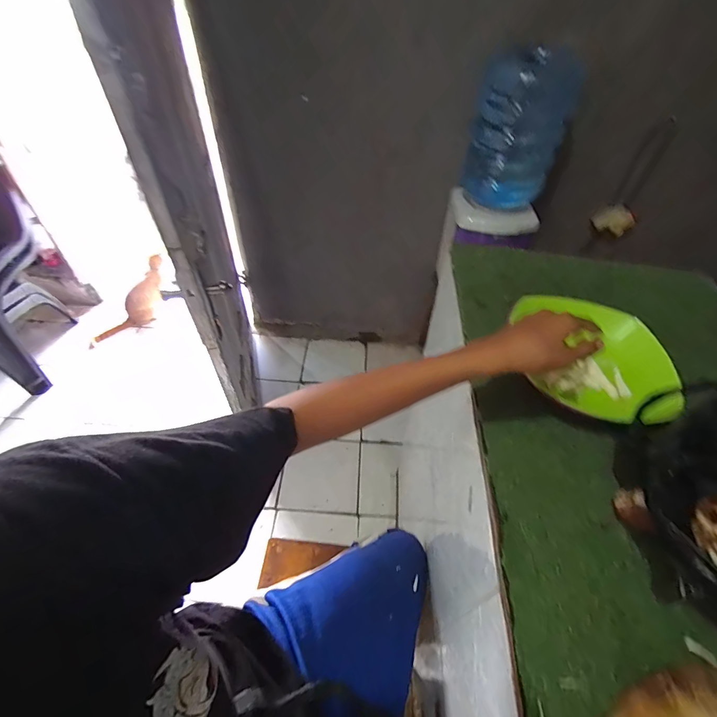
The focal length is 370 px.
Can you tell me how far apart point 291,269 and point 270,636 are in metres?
1.714

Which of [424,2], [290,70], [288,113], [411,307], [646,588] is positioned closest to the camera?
[646,588]

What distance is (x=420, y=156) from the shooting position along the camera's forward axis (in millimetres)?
1507

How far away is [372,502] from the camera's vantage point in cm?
144.9

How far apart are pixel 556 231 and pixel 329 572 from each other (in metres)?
1.611

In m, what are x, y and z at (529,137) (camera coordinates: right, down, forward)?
(0.508, -0.655, 1.116)

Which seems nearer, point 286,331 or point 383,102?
point 383,102

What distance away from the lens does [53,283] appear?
2264 millimetres

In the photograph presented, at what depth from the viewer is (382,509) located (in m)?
1.427

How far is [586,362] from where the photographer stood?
51.3 centimetres

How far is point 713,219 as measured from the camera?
4.860 ft

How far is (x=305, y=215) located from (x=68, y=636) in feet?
5.676

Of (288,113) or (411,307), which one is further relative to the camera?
(411,307)

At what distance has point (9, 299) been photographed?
1.744 meters

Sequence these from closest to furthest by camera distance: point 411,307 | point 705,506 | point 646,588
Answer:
point 646,588
point 705,506
point 411,307

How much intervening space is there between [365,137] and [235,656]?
1660mm

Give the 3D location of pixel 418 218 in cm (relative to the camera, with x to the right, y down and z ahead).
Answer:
(26.9, -62.7, 168.2)

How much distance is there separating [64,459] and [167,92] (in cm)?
98.7

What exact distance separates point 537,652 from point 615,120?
1.673 meters

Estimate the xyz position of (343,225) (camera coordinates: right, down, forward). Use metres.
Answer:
(-0.072, -0.636, 1.790)

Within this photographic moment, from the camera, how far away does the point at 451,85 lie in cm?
124.8

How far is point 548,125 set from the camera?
1.162 m

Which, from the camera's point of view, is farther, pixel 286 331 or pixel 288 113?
pixel 286 331
